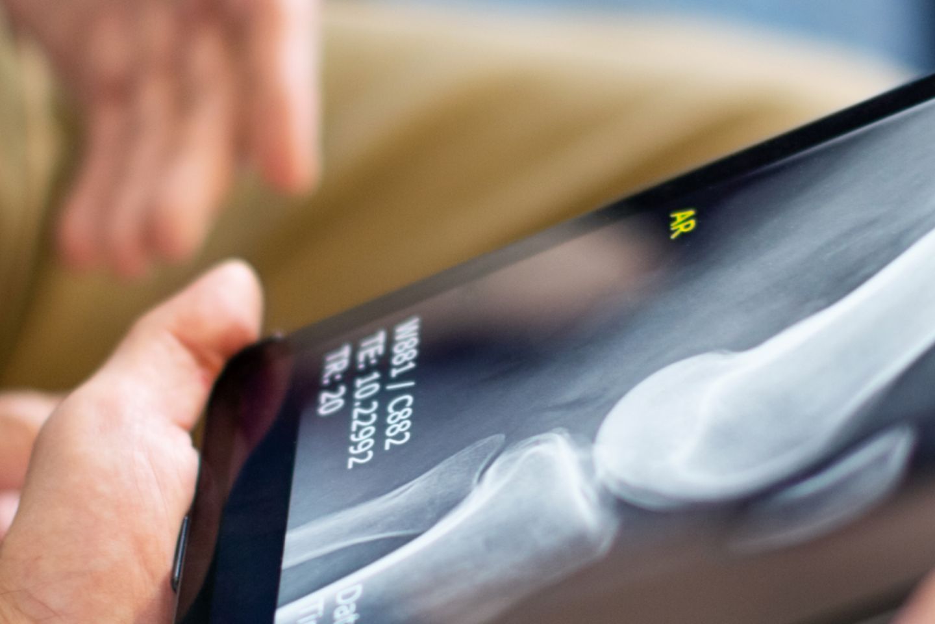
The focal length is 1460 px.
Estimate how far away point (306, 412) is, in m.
0.341
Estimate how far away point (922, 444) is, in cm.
26.9
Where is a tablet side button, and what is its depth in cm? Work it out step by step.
Position in the image: (180, 555)
Edges: (174, 591), (186, 515)
Size in the image = √((186 − 174)² + (591 − 515)²) = 77 px
Physical size ≈ 1.7 cm
Depth = focal length × physical size ÷ size in the image = 1460 × 1.7 ÷ 77 = 32.2 cm
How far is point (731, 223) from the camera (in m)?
0.317
